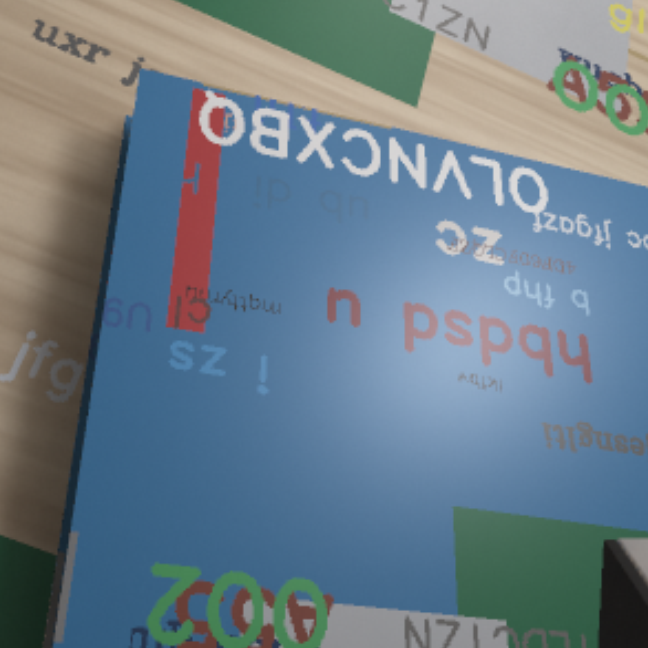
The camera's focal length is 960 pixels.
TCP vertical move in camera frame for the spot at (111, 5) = Up
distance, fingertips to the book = 7 cm
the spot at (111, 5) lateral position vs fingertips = Left 3 cm
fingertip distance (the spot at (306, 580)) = 6 cm
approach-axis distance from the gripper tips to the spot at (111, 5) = 14 cm
